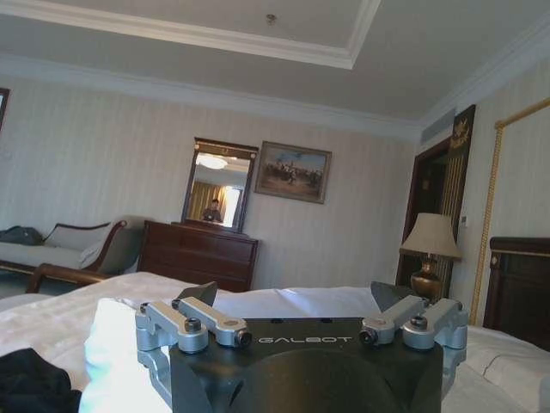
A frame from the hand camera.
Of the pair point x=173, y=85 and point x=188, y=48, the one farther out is point x=173, y=85.
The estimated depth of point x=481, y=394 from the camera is 3.6 feet.
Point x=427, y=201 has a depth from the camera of 11.5 feet.
